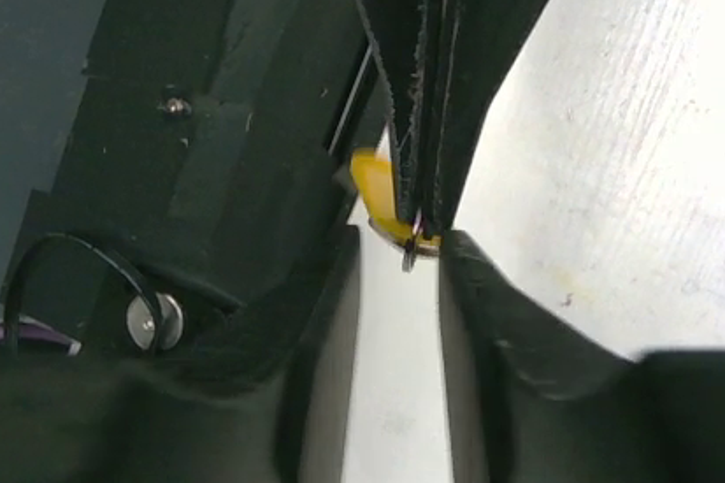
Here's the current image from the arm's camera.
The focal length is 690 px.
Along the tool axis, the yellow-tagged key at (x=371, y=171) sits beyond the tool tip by 2.1 centimetres.
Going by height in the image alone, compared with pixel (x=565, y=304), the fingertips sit higher.
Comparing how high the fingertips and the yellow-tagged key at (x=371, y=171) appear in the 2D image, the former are lower.
